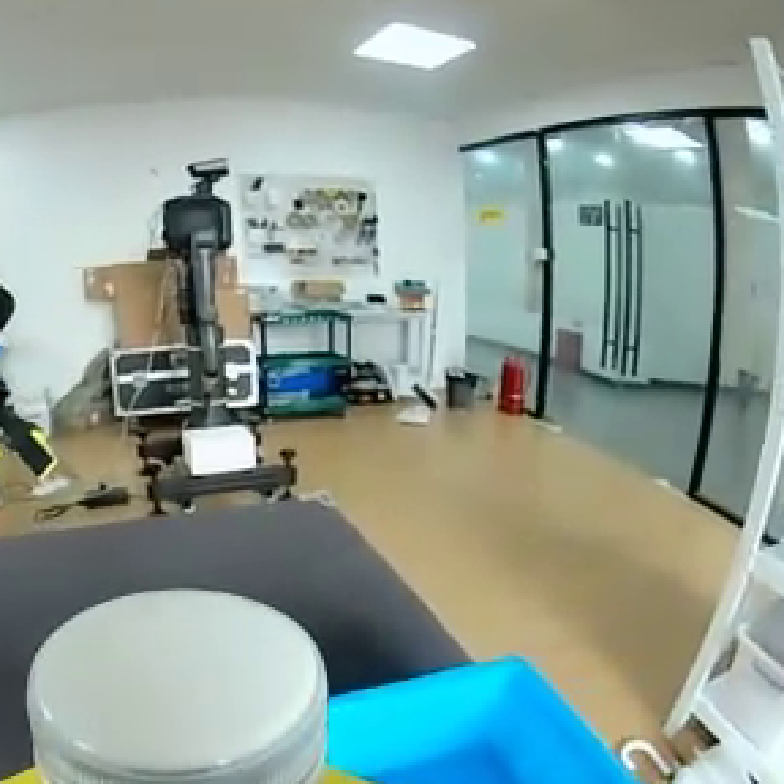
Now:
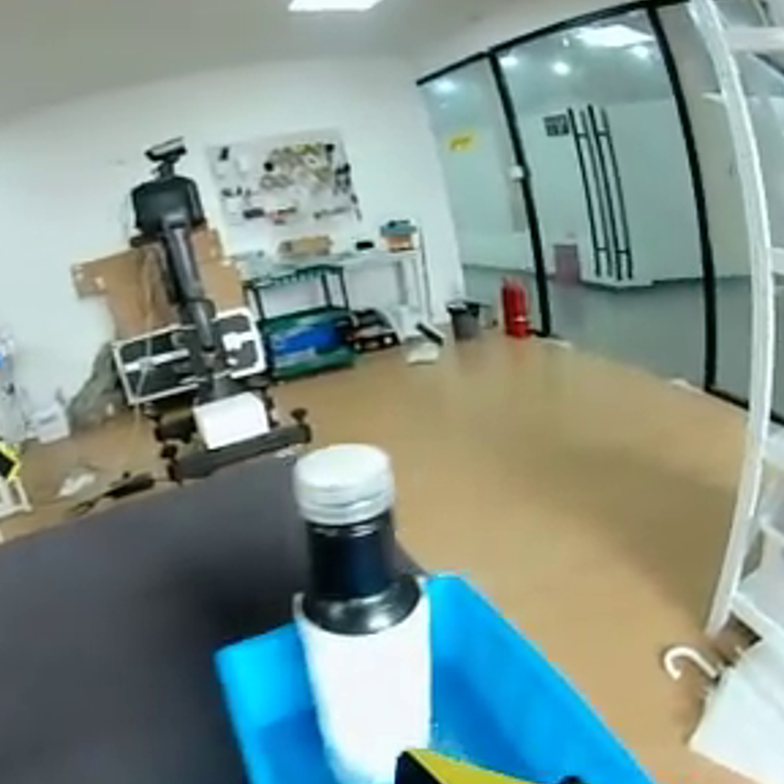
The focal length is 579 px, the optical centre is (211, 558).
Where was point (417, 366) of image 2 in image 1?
[407, 426]
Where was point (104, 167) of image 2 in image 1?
[135, 175]
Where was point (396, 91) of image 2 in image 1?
[437, 153]
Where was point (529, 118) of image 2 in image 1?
[564, 203]
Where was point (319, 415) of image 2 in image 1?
[307, 459]
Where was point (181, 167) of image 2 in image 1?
[219, 188]
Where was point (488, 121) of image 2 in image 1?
[523, 199]
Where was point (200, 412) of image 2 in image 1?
[189, 436]
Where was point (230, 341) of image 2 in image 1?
[230, 370]
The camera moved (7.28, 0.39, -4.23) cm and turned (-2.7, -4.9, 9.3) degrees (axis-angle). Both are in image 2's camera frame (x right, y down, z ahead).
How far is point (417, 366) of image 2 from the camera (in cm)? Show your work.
Match in image 1: (407, 426)
Lens distortion: too large to triangulate
Estimated depth ≈ 352.7 cm
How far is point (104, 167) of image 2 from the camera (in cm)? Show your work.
Match in image 1: (135, 175)
Lens distortion: too large to triangulate
Estimated depth ≈ 348.5 cm
